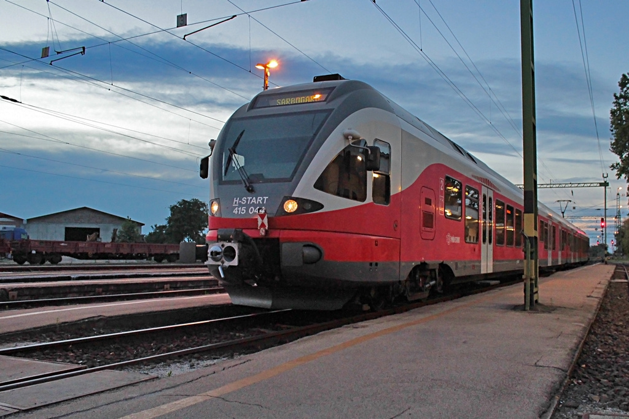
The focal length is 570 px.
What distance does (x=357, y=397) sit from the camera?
14.5 ft

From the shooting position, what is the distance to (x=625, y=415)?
4.31 m

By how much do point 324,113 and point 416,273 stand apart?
3.77m

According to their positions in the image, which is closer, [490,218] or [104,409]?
[104,409]

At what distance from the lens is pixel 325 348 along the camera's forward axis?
622 centimetres

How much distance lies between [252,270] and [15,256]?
2781 cm

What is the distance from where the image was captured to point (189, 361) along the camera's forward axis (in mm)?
6656

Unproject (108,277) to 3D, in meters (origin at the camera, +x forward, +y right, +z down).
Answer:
(18.23, -6.58, 2.18)

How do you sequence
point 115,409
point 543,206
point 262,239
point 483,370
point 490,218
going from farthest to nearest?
point 543,206, point 490,218, point 262,239, point 483,370, point 115,409

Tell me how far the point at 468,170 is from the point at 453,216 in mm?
1866

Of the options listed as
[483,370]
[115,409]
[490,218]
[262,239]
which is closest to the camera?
[115,409]

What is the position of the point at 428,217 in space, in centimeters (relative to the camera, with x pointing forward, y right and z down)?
(1049, 209, 15)

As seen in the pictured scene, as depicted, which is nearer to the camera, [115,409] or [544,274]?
[115,409]

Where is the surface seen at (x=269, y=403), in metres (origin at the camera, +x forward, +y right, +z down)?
(4.24, -0.34, 1.44)

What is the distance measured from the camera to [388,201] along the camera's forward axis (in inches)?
356

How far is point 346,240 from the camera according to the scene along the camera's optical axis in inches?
322

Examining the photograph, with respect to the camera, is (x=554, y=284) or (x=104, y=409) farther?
(x=554, y=284)

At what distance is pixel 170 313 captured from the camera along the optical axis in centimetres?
991

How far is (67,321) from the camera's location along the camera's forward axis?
27.6ft

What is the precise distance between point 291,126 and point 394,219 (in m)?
2.23

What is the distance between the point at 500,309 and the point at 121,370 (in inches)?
258

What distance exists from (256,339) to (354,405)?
3.45 metres

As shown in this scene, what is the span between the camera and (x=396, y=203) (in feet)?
30.3
